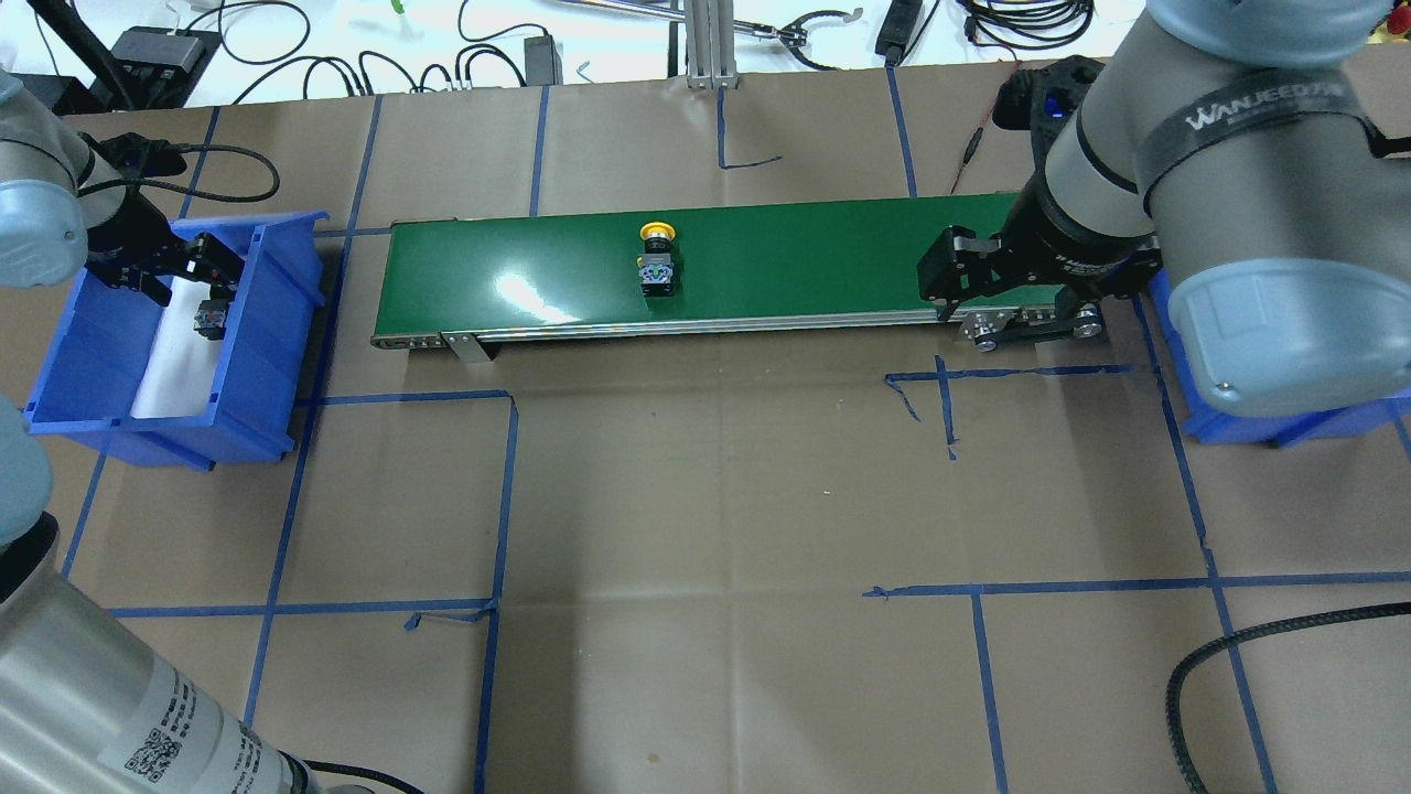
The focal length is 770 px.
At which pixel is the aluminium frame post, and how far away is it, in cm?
(710, 27), 97.8 cm
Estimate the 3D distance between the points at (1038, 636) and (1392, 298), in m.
0.56
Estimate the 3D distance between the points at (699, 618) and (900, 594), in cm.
20.4
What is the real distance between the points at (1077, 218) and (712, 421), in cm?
50.4
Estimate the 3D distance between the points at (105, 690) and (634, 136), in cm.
86.0
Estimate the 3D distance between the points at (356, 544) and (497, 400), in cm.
21.5
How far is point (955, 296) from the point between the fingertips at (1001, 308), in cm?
7.0
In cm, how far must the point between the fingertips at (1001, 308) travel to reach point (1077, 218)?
18.0
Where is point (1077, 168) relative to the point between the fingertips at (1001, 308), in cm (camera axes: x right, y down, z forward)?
-3.5, -5.0, -19.6
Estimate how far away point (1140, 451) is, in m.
0.83
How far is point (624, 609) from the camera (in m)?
0.79
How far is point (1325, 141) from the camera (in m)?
0.28
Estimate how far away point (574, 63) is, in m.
1.22
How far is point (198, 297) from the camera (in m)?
0.94
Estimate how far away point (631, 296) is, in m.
0.86
